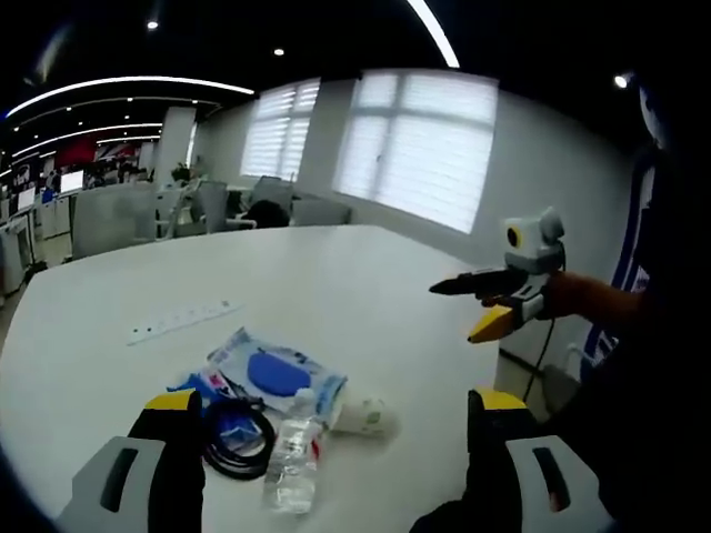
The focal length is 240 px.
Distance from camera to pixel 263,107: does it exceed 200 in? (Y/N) N.
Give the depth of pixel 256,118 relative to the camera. Pixel 256,118 sits about 139.9 in away.
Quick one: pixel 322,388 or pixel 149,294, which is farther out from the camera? Pixel 149,294, it's more distant.
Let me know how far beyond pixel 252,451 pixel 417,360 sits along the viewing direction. by 9.7 in
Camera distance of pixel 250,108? Around 142.6 in.
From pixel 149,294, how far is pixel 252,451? About 19.8 in.
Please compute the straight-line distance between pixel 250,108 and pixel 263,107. approx 22.2 in
